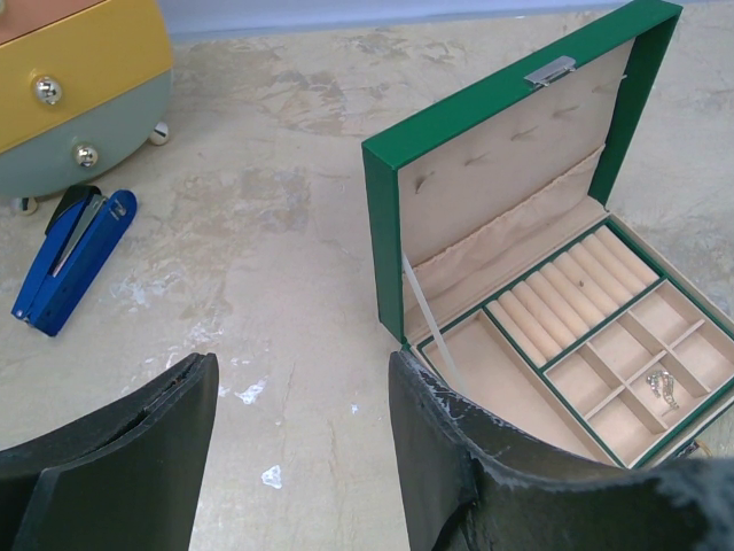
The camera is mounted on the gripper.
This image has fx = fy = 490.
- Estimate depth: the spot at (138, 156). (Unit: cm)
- Around 51.7 cm.
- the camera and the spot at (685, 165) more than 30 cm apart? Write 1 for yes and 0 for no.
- 1
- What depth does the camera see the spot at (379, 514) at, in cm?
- I'd say 37.6 cm.
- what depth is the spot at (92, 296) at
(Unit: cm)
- The camera is 44.0 cm from the spot at (92, 296).
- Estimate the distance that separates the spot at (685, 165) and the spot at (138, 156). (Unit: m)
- That's roughly 0.593 m.
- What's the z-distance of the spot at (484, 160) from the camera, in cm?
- 32.7 cm, roughly.
